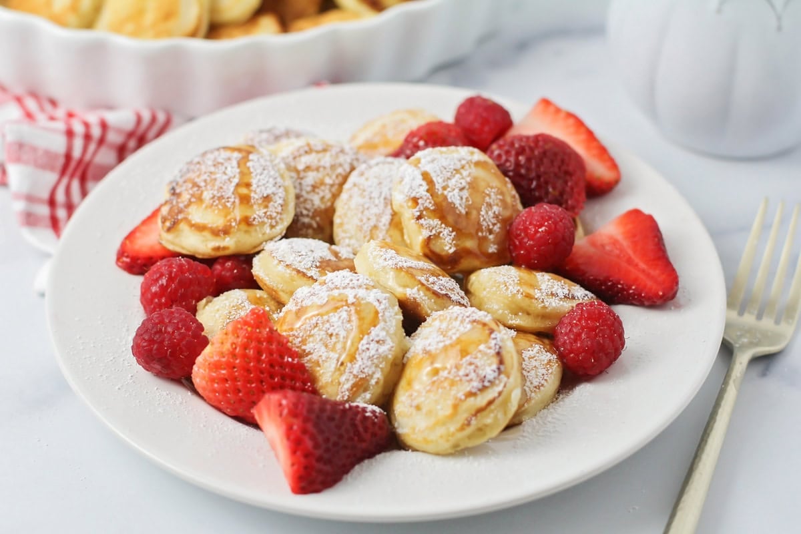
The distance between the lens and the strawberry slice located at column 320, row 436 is 39 cm.
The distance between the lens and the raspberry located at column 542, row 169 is 51 cm.
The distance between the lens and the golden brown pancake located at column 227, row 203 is 48 cm.
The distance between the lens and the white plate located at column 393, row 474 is 40 cm.
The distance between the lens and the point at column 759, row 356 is 50 cm.
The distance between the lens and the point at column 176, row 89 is 63 cm.
